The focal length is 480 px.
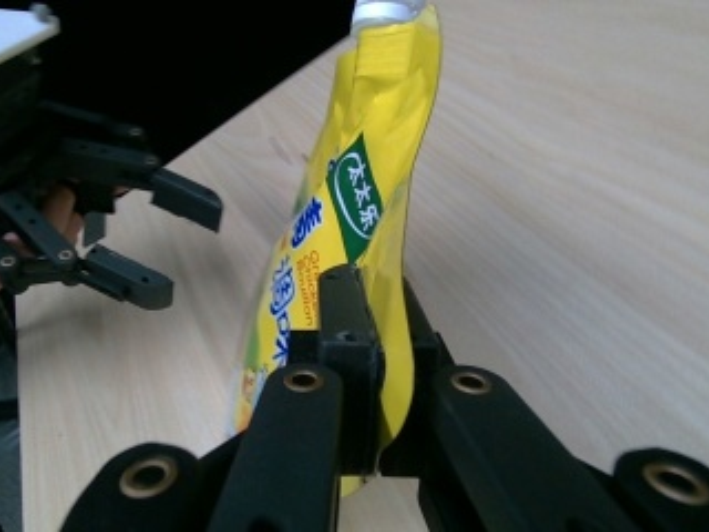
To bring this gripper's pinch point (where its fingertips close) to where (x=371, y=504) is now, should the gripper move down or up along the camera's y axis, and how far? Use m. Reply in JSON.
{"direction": "down", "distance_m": 0.093}

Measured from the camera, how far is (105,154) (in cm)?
24.0

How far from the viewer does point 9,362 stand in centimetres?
129.8

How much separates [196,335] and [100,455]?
8.7 centimetres

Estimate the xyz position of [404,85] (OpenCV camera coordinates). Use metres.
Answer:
(0.010, -0.038, 0.104)

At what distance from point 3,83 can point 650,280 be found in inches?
12.05

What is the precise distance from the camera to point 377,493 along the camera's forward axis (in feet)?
0.680

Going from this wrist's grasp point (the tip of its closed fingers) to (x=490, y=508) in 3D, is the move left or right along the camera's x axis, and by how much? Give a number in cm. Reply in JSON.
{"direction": "right", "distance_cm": 1.7}

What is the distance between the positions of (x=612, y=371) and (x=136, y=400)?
25.2 cm

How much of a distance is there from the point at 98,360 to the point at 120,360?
0.067 feet

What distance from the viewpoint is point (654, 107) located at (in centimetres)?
27.9

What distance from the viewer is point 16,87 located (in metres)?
0.212

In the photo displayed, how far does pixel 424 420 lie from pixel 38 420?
31.8cm

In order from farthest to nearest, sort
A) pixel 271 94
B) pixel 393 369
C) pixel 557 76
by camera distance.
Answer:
1. pixel 271 94
2. pixel 557 76
3. pixel 393 369

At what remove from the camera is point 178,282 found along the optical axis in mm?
329

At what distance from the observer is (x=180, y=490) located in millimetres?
52

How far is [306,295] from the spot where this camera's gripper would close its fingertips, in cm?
2.2

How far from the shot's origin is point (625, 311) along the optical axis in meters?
0.219

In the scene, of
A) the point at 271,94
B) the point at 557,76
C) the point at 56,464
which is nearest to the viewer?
the point at 56,464

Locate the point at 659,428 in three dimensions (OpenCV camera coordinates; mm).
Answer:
(113, 61, 190)

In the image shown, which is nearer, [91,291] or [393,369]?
[393,369]

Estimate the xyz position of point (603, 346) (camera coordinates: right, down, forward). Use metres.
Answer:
(0.105, 0.034, 0.214)

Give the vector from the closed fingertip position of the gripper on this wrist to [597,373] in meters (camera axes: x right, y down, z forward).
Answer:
(0.102, 0.036, 0.096)

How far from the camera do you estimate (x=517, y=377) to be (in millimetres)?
217

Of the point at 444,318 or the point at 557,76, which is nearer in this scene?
the point at 444,318

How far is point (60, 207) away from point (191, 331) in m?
0.106
